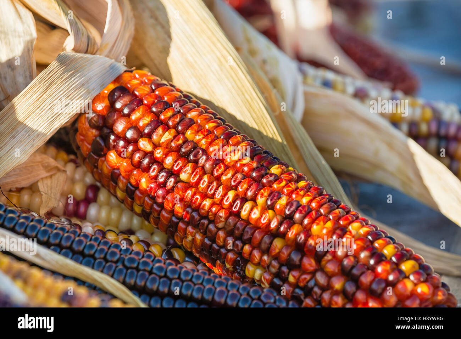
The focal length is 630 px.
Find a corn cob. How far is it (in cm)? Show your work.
Location: (241, 203)
Opposite edges: (81, 117), (454, 305)
Size in the image = √((454 − 81)² + (305 − 117)²) = 418 px
Physical size ≈ 15.0 cm
Distance = focal length × physical size / size in the image = 630 × 15.0 / 418 = 22.6 cm
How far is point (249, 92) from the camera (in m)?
0.259
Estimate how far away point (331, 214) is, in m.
0.215
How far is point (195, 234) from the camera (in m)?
0.232
